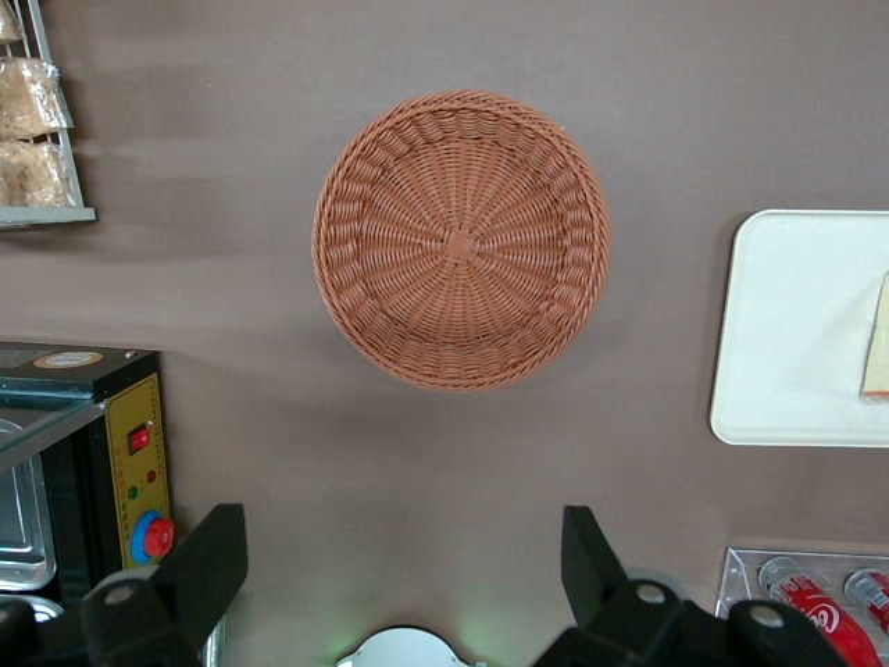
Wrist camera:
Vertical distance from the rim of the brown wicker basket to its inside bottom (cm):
4.6
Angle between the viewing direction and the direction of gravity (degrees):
14
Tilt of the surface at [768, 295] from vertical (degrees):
89
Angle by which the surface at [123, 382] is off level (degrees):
88
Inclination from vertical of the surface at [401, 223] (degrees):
90
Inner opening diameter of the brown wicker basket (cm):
27.5
